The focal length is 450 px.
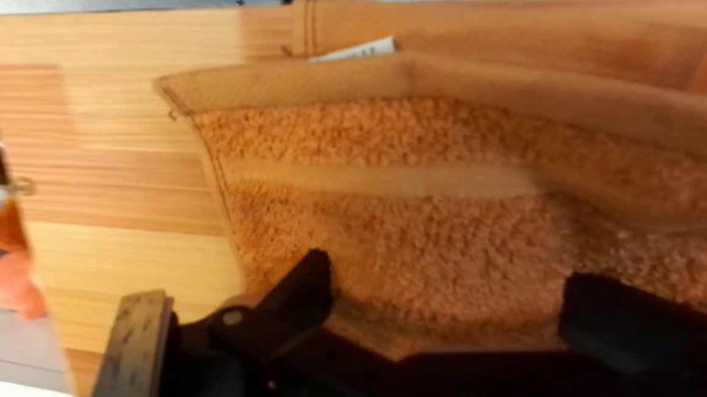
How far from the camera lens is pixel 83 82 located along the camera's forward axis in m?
0.16

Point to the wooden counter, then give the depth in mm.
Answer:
[128,254], 179 mm

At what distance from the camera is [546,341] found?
14.2 cm

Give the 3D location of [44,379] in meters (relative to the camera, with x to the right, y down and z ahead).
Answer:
(-0.150, 0.088, 0.221)

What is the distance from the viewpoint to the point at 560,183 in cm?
12.9

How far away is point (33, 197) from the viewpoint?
182mm

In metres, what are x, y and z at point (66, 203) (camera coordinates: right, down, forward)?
(-0.112, 0.002, 0.178)

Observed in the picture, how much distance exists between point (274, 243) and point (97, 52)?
88 mm

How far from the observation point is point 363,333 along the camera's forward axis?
15.5 centimetres

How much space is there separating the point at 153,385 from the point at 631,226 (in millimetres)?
128

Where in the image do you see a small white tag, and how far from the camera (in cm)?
(367, 47), 13.2 cm

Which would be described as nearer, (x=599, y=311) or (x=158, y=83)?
(x=599, y=311)

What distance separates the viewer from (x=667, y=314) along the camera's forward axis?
0.343 feet

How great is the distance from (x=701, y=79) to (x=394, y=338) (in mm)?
117

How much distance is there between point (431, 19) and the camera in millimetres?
129

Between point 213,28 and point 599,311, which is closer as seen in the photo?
point 599,311

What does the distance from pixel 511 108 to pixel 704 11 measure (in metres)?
0.05

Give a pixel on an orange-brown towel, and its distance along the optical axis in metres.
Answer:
(414, 249), 0.143 metres

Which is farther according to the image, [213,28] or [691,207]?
[213,28]

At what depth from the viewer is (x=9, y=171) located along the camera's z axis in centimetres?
18.0
